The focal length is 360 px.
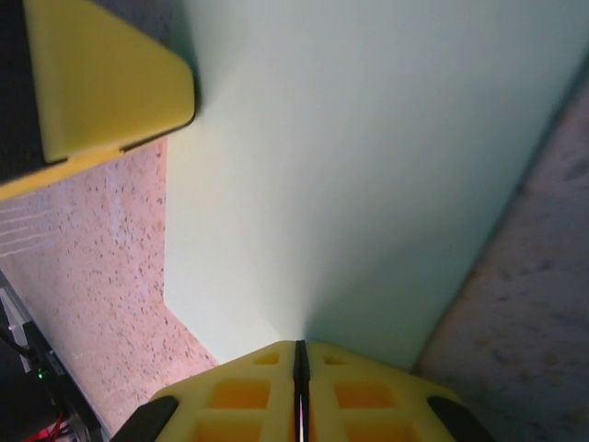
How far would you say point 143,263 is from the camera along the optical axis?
0.518 ft

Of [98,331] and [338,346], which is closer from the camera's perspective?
[338,346]

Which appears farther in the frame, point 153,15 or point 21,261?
point 21,261

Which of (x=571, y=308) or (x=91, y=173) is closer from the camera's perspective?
(x=571, y=308)

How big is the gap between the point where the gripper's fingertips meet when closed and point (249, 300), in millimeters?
26

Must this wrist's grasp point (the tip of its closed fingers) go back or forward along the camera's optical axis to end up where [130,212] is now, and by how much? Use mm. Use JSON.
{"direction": "forward", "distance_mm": 59}

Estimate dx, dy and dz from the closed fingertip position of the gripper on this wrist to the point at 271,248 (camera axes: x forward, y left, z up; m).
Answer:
(0.003, 0.008, 0.028)

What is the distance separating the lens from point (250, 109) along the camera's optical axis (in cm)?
8.7

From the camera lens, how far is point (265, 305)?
4.13 inches

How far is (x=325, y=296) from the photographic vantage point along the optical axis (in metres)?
0.09

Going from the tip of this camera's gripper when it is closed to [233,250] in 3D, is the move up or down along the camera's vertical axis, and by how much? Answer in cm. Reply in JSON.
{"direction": "up", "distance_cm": 2.7}

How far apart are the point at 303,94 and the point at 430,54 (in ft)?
0.09

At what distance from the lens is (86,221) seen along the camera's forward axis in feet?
0.64

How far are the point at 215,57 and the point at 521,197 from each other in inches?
2.99

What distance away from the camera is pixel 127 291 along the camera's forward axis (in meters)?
0.18

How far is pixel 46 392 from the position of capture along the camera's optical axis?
36.7cm

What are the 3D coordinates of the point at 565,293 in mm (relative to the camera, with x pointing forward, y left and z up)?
(53, -40, -10)

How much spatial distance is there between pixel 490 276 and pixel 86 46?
0.09 m

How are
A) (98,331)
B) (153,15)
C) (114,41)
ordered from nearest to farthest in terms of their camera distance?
(114,41) → (153,15) → (98,331)

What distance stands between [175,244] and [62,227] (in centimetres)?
14.9

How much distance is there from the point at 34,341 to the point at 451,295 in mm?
499

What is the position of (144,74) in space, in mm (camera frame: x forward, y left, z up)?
(83, 35, 35)

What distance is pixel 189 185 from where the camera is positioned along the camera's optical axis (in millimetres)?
115

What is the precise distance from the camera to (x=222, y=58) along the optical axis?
0.09m

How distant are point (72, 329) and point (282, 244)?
28.7 centimetres

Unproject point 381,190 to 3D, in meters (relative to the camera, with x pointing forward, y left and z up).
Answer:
(0.069, -0.016, 0.007)

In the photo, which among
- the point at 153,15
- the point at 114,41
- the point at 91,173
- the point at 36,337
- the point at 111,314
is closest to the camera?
the point at 114,41
